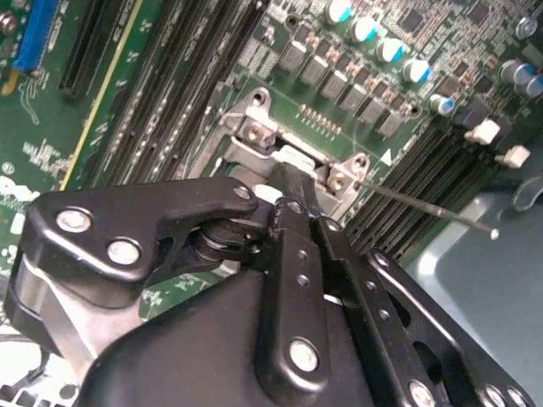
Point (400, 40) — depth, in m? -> Roughly 0.145 metres.
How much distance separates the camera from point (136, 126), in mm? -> Its depth is about 153 millimetres.
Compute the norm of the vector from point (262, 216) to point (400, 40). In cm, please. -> Roughly 9.7 centimetres in a straight line.
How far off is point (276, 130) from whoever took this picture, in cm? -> About 15.6 centimetres from the camera.
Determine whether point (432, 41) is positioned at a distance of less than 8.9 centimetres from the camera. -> no
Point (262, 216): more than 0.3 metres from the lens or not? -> no
